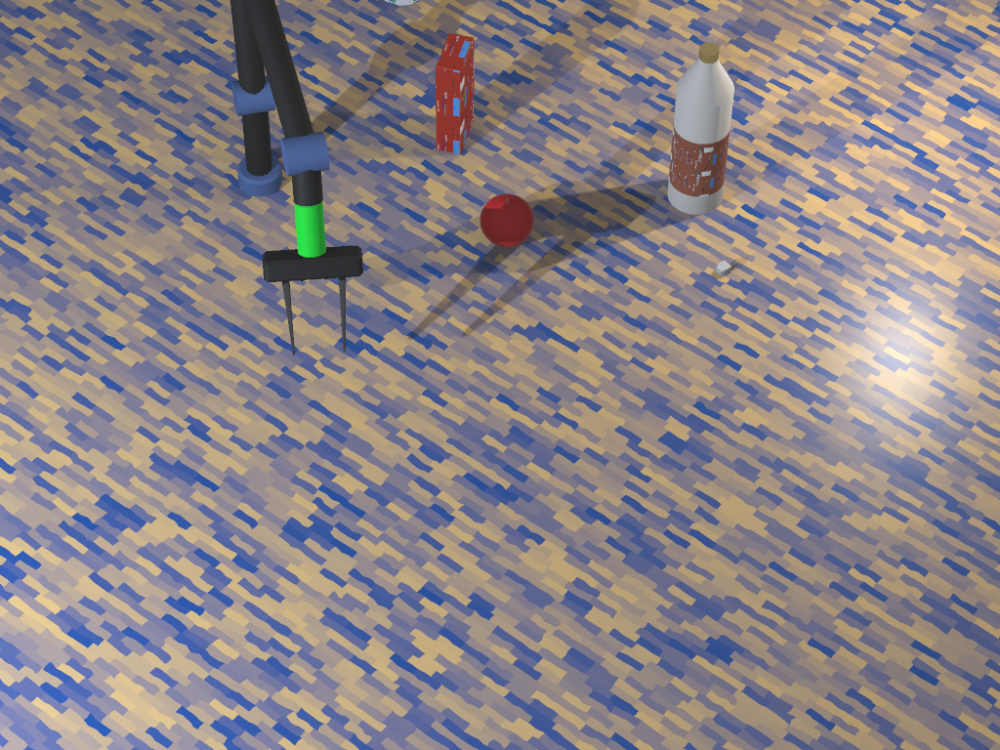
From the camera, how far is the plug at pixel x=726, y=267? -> 13 feet
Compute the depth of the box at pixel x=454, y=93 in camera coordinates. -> 13 feet
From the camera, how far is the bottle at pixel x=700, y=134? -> 13 feet
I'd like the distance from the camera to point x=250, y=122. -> 13 feet
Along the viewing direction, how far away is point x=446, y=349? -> 13 feet
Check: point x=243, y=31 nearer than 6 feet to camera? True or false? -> False
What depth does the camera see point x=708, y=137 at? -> 13 feet
